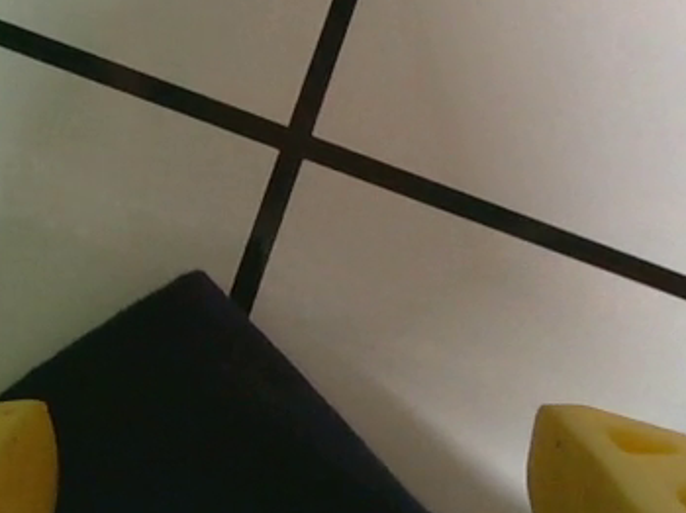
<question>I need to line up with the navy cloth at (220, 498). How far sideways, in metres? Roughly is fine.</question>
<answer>Left 0.01 m.</answer>
